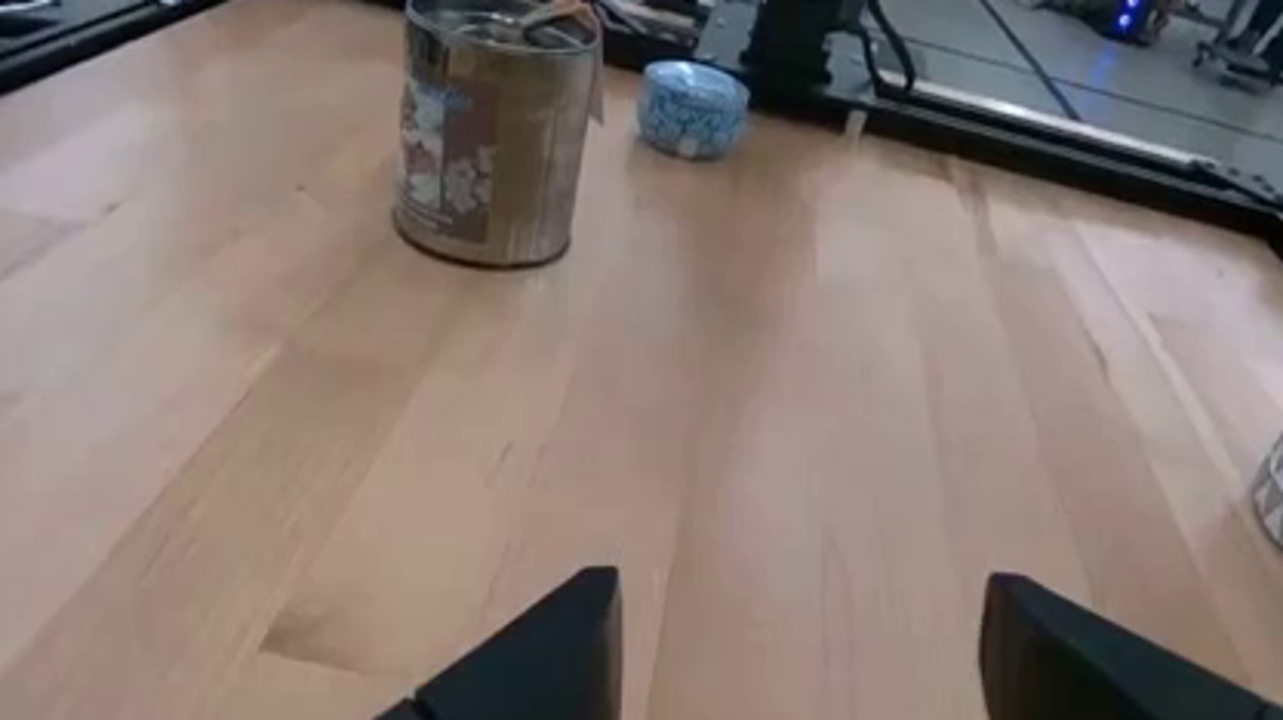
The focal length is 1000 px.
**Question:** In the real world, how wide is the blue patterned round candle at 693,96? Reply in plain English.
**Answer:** The width across the blue patterned round candle at 693,96 works out to 2.4 in.

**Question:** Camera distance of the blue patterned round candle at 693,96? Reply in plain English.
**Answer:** Seen from the camera, the blue patterned round candle at 693,96 lies at a depth of 21.7 in.

